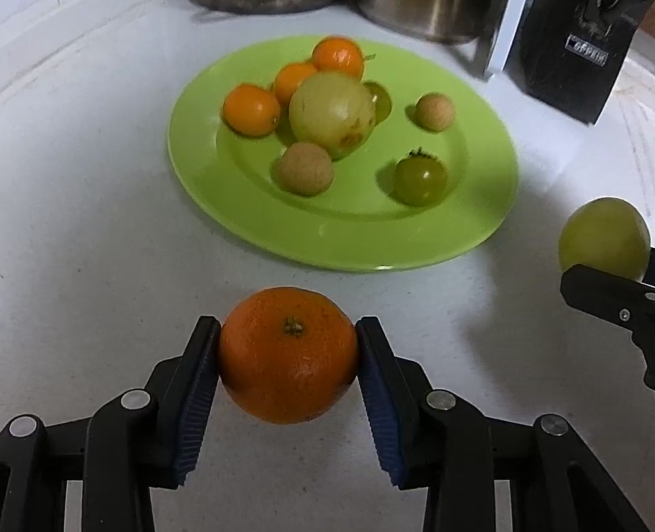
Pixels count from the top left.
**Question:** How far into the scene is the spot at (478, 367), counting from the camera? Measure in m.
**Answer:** 0.173 meters

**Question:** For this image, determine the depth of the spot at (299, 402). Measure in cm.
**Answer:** 9.9 centimeters

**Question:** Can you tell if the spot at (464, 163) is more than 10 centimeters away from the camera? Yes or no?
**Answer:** yes

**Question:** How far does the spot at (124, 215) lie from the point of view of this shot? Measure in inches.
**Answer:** 7.7 inches

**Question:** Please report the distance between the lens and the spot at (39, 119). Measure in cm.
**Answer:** 23.3 centimeters

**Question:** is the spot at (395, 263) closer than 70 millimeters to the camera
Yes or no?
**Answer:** no

